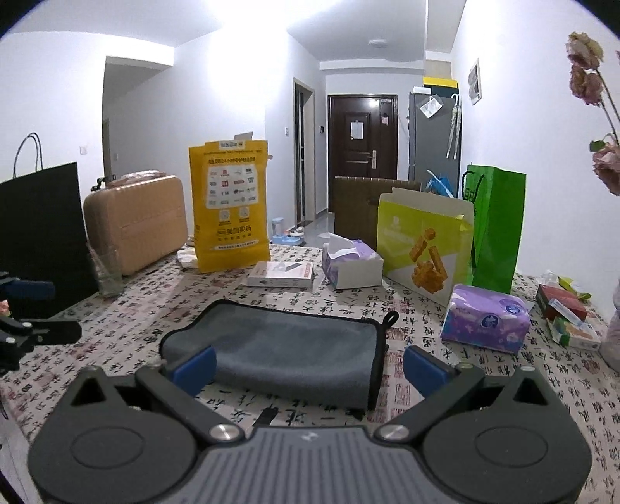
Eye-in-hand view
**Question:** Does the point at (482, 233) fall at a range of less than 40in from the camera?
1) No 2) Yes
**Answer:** 2

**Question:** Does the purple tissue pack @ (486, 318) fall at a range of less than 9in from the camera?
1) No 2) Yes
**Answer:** 1

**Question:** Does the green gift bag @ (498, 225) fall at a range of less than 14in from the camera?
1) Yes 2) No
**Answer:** 2

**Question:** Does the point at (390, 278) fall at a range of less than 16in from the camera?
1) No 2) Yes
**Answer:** 1

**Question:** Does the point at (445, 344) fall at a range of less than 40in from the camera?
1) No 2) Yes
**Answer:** 2

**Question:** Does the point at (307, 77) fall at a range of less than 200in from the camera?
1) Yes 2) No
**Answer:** 1

